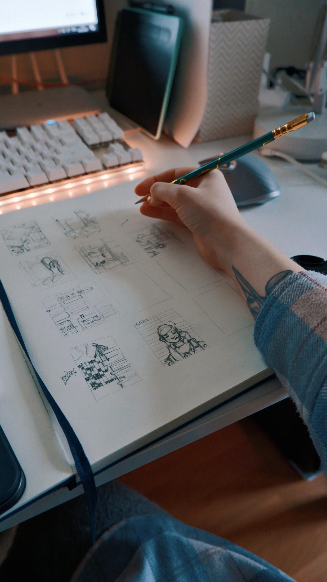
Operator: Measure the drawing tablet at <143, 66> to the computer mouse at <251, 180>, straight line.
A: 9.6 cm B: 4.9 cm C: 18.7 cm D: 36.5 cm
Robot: D
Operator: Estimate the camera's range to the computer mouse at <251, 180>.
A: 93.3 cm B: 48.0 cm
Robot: A
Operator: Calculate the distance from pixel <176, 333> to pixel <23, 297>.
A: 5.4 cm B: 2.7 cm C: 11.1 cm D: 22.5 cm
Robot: D
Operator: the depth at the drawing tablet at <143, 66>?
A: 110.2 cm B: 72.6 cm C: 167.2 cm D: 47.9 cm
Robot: A
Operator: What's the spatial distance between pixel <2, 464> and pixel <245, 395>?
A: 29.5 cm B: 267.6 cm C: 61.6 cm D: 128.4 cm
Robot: A
